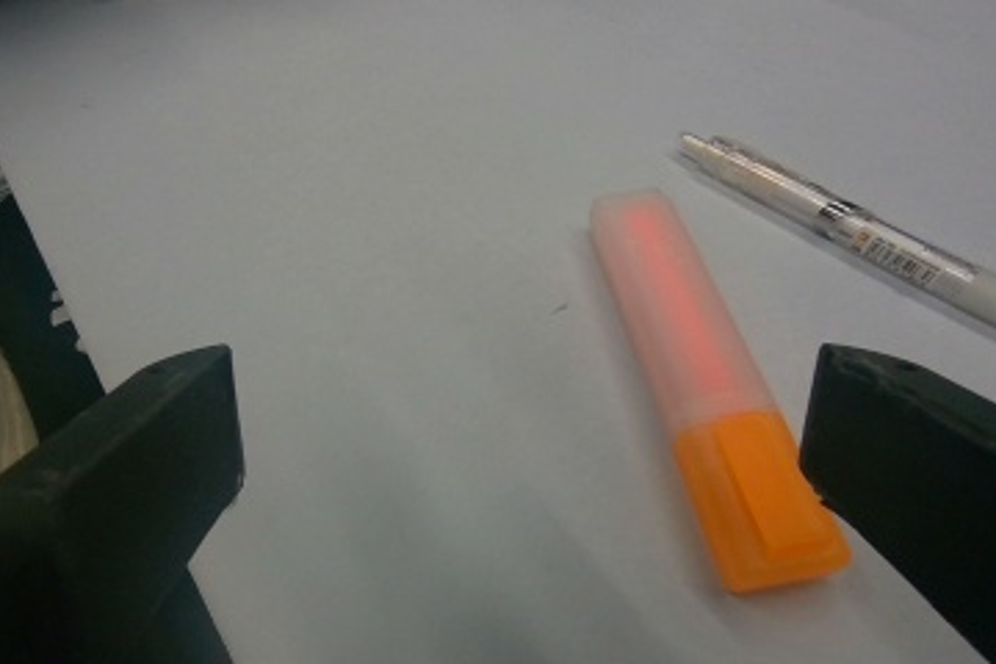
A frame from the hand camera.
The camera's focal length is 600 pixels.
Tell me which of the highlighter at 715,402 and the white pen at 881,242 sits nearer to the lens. the highlighter
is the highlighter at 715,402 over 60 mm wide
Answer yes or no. no
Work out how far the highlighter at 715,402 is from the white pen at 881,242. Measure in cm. They're about 8.5 cm apart.
